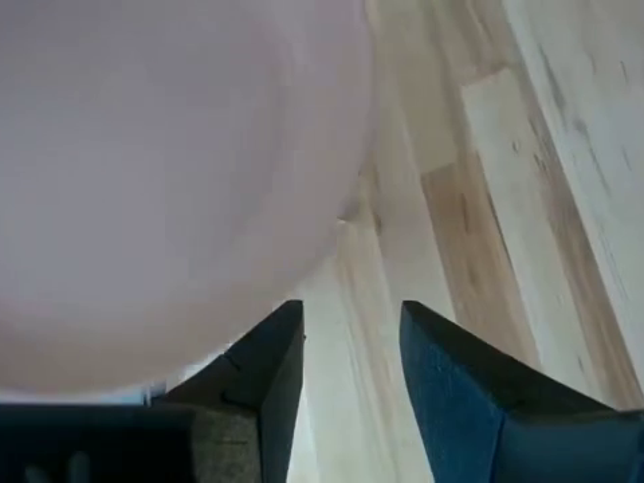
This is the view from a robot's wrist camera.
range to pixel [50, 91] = 158 mm.
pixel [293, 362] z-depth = 82 mm.
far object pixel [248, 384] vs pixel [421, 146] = Pixel [421, 146].
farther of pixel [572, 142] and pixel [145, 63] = Pixel [572, 142].
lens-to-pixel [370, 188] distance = 345 mm.
